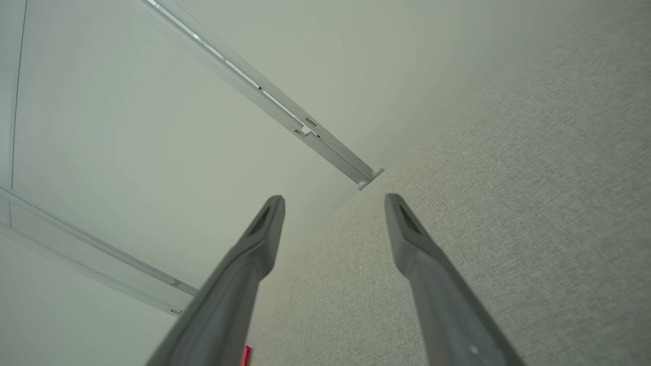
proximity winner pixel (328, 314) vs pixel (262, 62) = pixel (328, 314)
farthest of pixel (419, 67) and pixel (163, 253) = pixel (163, 253)
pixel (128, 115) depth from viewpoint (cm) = 76.1
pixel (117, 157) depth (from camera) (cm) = 84.6
